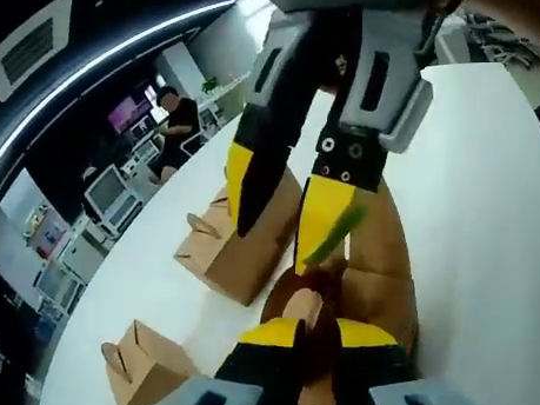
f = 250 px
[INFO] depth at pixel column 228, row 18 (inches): 173
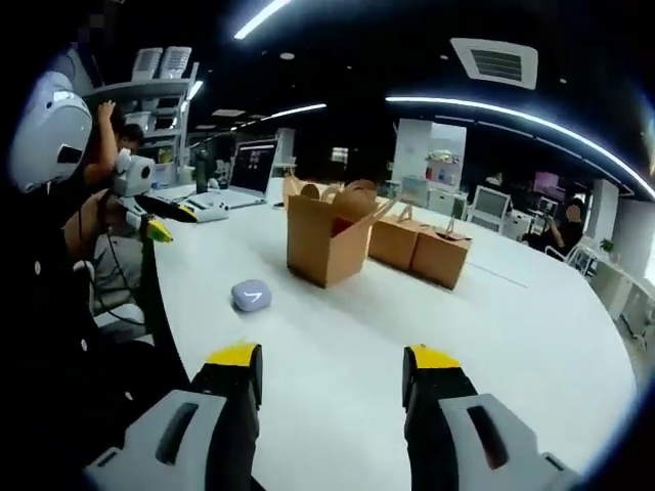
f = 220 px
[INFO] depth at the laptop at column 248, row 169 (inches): 35
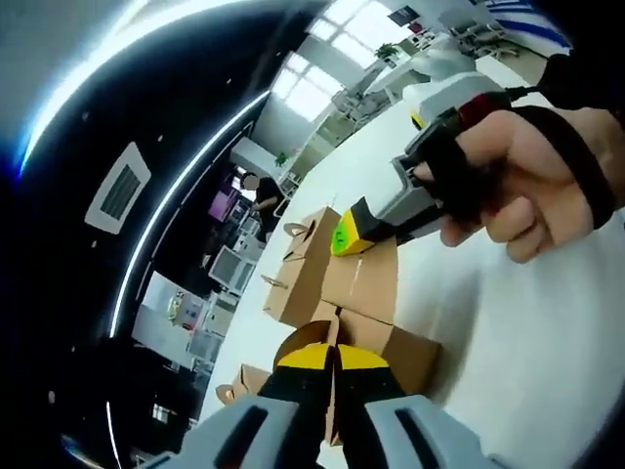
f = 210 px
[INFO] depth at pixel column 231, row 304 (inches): 119
